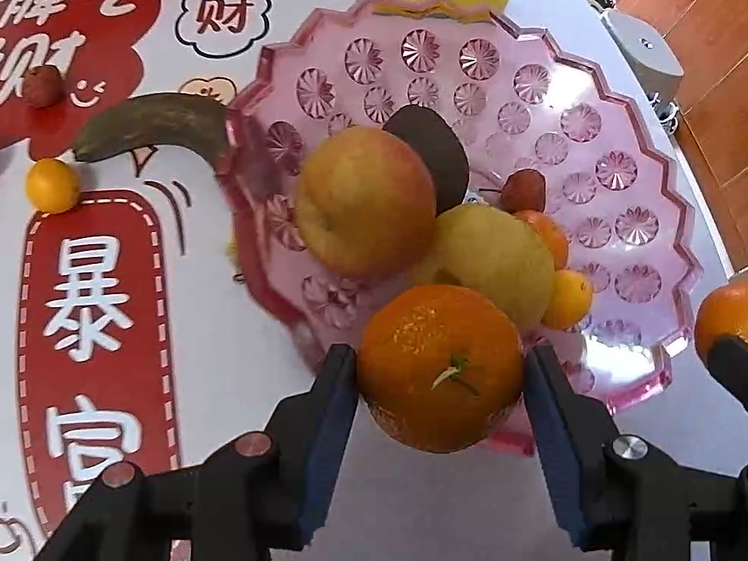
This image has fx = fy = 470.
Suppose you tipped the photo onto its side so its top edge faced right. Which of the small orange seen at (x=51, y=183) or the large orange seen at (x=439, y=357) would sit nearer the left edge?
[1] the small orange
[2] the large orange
2
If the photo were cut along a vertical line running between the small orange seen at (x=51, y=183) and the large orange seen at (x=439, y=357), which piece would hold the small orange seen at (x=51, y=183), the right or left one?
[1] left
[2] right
1
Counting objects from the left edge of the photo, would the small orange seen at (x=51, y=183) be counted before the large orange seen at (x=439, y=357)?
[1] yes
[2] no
1
